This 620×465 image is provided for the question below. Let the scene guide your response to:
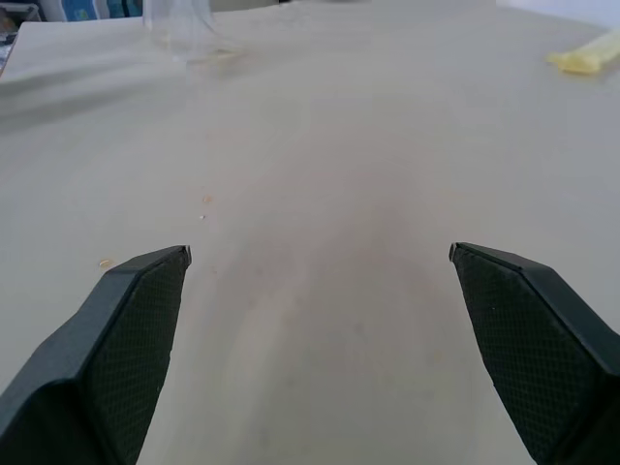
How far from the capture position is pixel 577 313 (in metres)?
0.06

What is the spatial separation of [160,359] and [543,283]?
0.252 feet

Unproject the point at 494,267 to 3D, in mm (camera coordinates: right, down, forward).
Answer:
(41, 8, 83)

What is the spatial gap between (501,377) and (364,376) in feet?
0.23

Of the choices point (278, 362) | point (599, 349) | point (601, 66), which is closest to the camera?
point (599, 349)

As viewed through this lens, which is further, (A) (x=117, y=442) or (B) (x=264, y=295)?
(B) (x=264, y=295)

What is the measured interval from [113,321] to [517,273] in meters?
0.07

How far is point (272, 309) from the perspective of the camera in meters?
0.17

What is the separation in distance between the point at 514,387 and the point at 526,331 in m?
0.01

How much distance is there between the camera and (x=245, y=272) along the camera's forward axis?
0.18m

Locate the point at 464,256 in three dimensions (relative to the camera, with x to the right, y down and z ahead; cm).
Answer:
(4.2, 0.6, 9.9)

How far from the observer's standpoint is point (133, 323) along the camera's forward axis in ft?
0.22

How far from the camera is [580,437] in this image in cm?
5.9

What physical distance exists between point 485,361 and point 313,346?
0.259 feet

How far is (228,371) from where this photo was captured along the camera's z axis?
14.2 centimetres

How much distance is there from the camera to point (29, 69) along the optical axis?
42.1 centimetres

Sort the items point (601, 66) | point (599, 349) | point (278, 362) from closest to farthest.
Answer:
point (599, 349) → point (278, 362) → point (601, 66)

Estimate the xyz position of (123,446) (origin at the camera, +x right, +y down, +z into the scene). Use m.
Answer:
(-0.030, 0.036, 0.063)

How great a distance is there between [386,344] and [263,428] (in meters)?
0.06

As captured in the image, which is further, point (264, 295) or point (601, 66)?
point (601, 66)

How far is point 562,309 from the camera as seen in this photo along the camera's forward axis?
6.5 centimetres

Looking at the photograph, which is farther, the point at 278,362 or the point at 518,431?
the point at 278,362

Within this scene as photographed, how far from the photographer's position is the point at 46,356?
0.186ft
